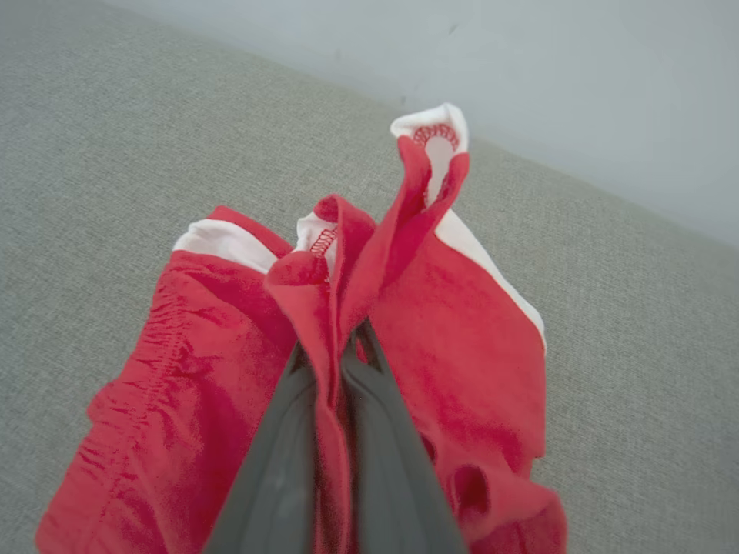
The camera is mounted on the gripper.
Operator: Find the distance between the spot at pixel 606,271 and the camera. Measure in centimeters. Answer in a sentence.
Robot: The spot at pixel 606,271 has a depth from the camera of 24.2 cm.
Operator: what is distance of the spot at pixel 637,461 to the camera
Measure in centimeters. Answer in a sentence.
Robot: Relative to the camera, the spot at pixel 637,461 sits at a depth of 17.7 cm.
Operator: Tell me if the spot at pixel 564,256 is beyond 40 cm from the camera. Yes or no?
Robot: no
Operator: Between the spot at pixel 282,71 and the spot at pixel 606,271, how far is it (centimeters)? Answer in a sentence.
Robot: The direct distance between the spot at pixel 606,271 and the spot at pixel 282,71 works out to 28.1 cm.
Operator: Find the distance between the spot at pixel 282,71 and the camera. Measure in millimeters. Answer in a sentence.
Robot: The distance from the camera to the spot at pixel 282,71 is 310 mm.
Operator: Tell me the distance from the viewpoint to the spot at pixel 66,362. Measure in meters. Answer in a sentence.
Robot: Measured from the camera, the spot at pixel 66,362 is 0.159 m away.
